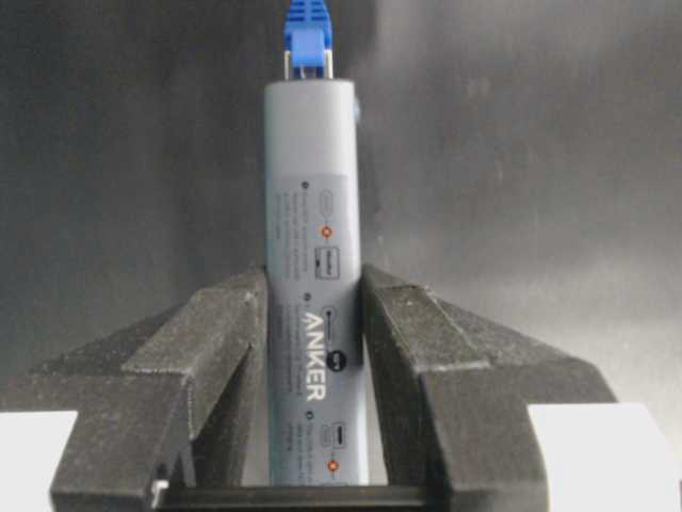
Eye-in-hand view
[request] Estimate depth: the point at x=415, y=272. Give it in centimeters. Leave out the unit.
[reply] 21.6
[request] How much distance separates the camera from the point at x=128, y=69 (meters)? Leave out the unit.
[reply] 0.203
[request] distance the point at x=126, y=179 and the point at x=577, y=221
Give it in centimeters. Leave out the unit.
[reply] 14.0
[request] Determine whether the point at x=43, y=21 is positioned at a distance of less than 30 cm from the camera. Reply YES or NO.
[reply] YES
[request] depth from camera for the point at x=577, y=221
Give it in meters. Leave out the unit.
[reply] 0.211
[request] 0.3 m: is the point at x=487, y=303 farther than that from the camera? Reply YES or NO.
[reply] NO
